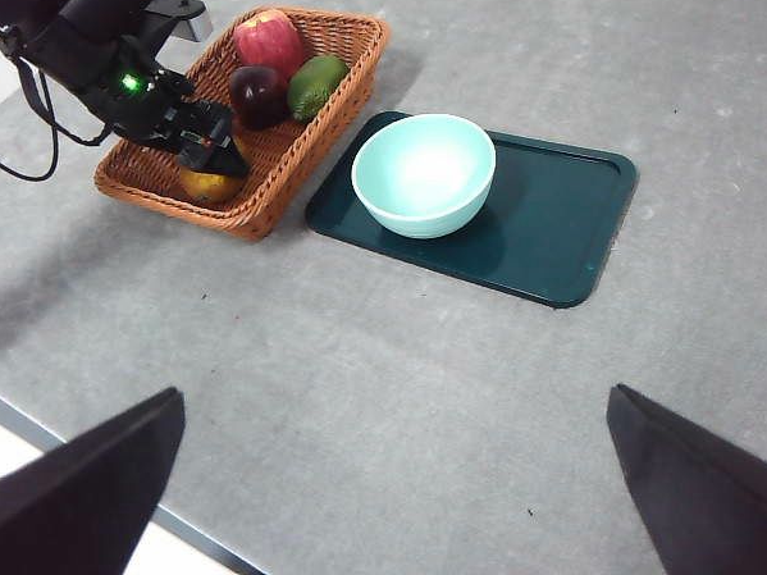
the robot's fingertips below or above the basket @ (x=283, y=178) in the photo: Below
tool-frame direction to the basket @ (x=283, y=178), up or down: Down
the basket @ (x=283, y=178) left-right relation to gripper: Left
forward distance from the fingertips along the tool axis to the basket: 38.8 centimetres
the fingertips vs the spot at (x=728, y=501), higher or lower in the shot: Higher
